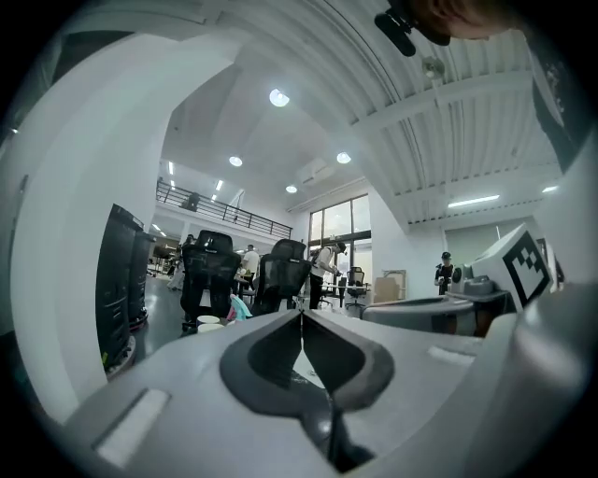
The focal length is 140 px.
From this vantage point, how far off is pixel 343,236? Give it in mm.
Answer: 5667mm.
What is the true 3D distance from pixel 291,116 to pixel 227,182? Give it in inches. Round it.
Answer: 162in.
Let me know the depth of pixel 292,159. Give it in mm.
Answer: 4945mm.
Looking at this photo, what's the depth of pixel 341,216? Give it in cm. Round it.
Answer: 599cm.
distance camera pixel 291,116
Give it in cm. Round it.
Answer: 332cm.
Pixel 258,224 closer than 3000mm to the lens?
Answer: No.
